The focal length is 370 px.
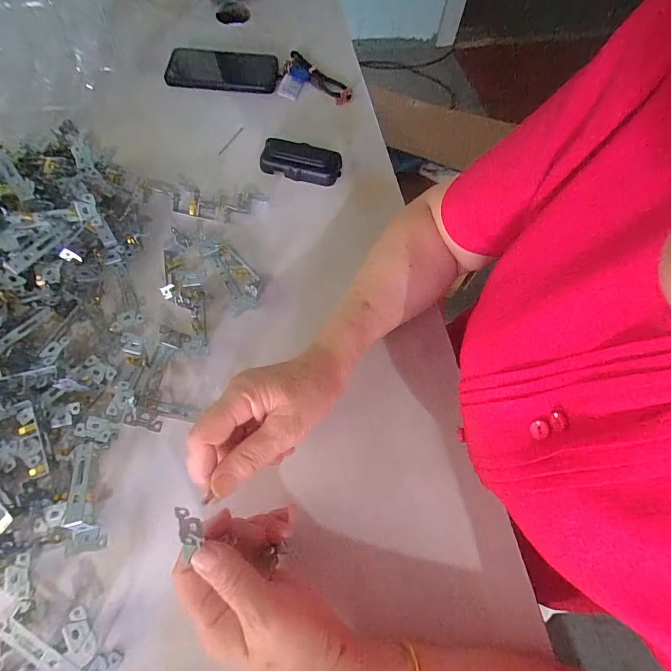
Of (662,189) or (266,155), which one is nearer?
(662,189)

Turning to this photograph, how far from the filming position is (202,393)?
37.9 cm

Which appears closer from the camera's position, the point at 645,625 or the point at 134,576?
the point at 645,625

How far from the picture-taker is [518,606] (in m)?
0.316

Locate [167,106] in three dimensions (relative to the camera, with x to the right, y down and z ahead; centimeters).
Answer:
(-25.8, -35.1, 56.1)

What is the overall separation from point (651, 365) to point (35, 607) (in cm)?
47.6

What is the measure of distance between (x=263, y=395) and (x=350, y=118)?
1.681ft

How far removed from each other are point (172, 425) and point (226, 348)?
94 mm

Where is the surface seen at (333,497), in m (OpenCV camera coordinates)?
(-0.002, 0.154, 0.349)

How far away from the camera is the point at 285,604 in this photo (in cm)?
24.2

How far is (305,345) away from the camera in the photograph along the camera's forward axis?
0.406 m

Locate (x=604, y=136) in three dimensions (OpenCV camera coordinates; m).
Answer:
(0.152, -0.113, 0.207)

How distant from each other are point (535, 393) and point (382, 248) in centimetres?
20.6

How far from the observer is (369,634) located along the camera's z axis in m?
0.301

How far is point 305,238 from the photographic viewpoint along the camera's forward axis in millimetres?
475

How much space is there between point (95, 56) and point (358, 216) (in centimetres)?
42.3

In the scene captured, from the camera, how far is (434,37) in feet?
6.943

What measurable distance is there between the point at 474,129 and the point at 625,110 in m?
1.445

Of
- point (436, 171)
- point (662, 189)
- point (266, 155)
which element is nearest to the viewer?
point (662, 189)

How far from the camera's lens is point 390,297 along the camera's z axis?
13.76 inches

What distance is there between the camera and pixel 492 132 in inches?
56.48

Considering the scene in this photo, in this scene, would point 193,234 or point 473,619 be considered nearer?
point 473,619

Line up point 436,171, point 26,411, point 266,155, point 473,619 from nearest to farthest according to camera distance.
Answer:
point 473,619, point 26,411, point 266,155, point 436,171
